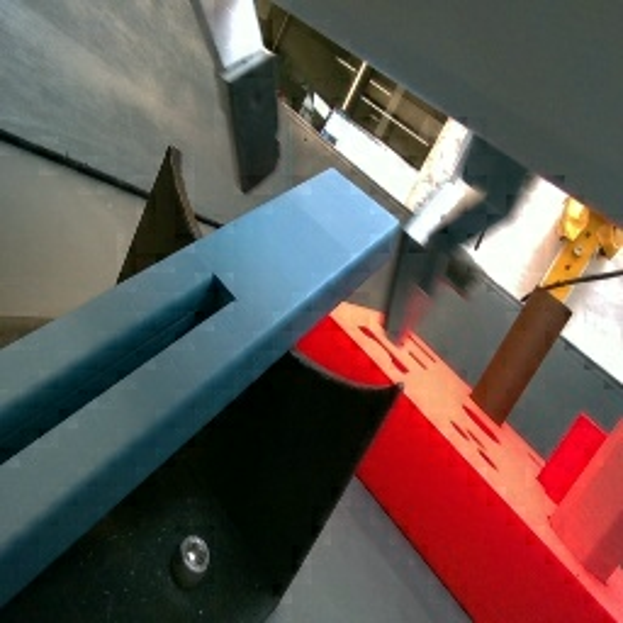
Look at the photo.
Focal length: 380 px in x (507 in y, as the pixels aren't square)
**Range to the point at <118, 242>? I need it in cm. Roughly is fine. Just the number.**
26

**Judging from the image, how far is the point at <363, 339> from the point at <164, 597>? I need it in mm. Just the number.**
178

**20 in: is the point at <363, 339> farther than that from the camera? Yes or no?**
no

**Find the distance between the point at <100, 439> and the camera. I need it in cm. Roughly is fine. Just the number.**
10

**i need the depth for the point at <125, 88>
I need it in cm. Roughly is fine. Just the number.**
35

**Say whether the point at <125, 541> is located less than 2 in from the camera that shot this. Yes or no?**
no

